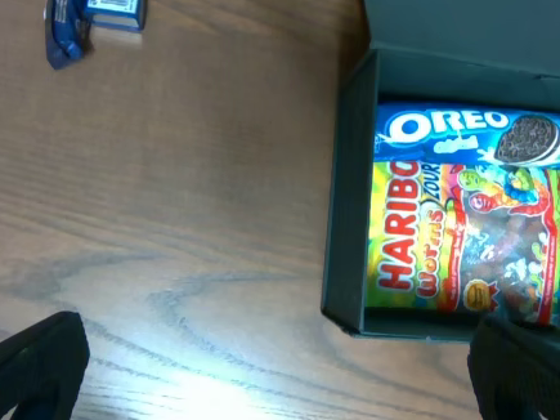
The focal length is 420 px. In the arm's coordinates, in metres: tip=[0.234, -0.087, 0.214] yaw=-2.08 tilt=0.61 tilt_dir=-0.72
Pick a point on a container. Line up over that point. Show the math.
Container: pixel (478, 34)
Spot straight below the gripper: (228, 273)
Offset right in the picture ~ 0.166 m
Offset up in the picture ~ 0.170 m
Picture right, in the arm's axes = (cos(yaw), sin(yaw)) = (cos(-2.08), sin(-2.08)) = (-0.487, -0.873)
Picture up, in the arm's axes = (-sin(yaw), cos(yaw)) = (0.873, -0.487)
Move = offset right * picture right + offset up * picture up = 0.166 * (-0.487, -0.873) + 0.170 * (0.873, -0.487) = (0.068, -0.228) m
Goal = tip + move = (0.234, -0.087) + (0.068, -0.228) = (0.302, -0.315) m
Distance to move = sqrt(0.068**2 + (-0.228)**2) = 0.238 m
Lined up before the move (within 0.02 m)? 0.238 >= 0.02, so no
